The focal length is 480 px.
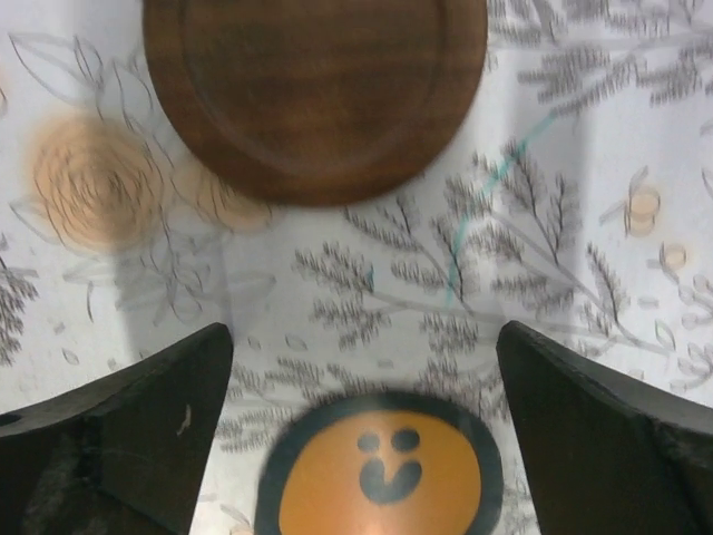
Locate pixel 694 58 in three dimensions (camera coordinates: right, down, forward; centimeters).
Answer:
(9.4, -5.8, 13.1)

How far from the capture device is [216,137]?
0.13 metres

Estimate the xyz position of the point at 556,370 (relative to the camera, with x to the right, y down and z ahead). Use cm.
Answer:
(4.3, 2.2, 10.3)

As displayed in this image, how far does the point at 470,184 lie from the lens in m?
0.14

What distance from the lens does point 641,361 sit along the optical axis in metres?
0.15

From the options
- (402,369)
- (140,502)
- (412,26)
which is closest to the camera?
(140,502)

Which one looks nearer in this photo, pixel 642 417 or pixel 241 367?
pixel 642 417

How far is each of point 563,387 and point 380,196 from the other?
0.227ft

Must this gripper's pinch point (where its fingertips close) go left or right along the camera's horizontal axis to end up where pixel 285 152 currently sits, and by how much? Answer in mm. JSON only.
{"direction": "left", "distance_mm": 22}

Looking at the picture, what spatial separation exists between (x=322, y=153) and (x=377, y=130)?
0.053 ft

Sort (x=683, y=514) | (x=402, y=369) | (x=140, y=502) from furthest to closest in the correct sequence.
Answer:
(x=402, y=369)
(x=140, y=502)
(x=683, y=514)

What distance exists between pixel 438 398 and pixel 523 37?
0.11 metres

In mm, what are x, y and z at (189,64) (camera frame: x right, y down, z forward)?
(-44, -54, 128)

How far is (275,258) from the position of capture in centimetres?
14.6

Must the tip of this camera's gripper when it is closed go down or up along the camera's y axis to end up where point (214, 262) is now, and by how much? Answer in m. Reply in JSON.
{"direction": "up", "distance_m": 0.022}

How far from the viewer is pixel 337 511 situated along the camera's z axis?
16.6cm

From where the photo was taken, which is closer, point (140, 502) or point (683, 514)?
point (683, 514)

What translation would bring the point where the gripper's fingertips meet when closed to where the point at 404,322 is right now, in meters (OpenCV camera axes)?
(0.013, -0.003, 0.001)

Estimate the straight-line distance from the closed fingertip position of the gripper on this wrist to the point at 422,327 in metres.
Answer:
0.02

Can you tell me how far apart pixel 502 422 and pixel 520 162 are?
8.5 cm

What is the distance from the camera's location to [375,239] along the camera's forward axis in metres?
0.14

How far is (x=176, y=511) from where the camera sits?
0.11 meters

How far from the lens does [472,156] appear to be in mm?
138

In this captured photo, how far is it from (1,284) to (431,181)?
5.27 inches

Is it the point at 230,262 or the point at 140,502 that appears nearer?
the point at 140,502

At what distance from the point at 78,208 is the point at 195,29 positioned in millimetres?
62

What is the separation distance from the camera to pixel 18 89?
135 millimetres
